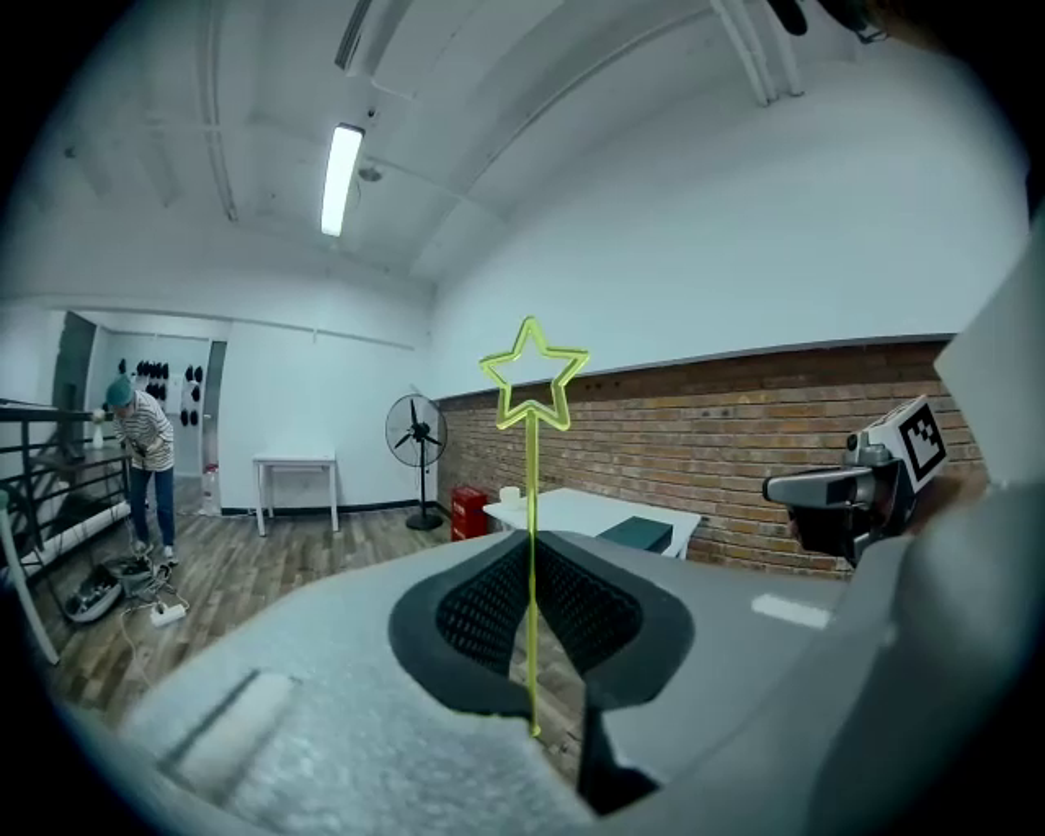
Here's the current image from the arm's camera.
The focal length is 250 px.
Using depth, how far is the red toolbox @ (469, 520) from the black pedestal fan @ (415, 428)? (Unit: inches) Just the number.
45.0
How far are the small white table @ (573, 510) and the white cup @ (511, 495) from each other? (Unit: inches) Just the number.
11.7
